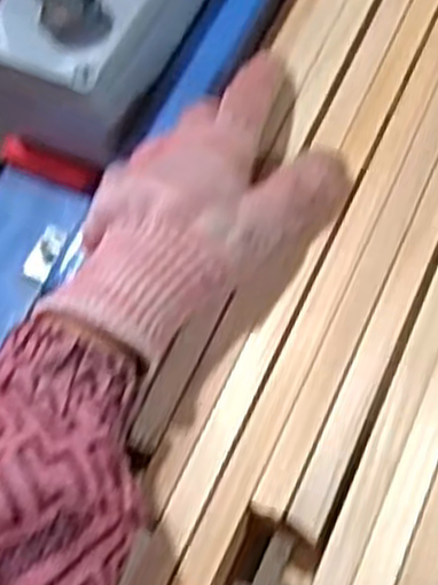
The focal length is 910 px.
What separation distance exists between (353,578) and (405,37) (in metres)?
0.276

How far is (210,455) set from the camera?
0.392 meters

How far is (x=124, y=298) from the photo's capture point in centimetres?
37.6

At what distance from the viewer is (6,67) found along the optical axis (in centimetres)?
47.6

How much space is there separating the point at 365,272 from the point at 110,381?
0.422 ft

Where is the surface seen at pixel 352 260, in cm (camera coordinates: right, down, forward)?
(6.2, -1.5, 42.0)

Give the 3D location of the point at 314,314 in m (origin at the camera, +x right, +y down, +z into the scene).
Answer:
(0.044, 0.010, 0.411)

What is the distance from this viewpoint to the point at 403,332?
1.316 feet

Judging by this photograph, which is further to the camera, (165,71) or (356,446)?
(165,71)

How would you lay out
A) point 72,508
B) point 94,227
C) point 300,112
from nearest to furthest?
point 72,508
point 94,227
point 300,112

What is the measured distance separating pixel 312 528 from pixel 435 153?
0.189 metres

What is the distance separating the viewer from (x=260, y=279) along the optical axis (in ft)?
1.383

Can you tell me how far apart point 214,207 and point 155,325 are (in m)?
0.058

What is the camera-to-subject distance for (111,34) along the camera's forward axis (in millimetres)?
462

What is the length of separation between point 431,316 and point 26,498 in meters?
0.191

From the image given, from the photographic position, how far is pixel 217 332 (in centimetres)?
41.4

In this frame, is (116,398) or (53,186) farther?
(53,186)

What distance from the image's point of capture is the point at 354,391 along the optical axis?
0.394m

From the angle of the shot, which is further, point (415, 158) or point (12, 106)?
point (12, 106)

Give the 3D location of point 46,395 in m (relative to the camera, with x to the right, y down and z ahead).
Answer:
(-0.065, 0.038, 0.352)

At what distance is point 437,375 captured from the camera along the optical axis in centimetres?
39.2

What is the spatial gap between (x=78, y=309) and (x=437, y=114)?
20.7cm

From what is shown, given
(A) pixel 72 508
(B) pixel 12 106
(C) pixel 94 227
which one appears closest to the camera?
(A) pixel 72 508
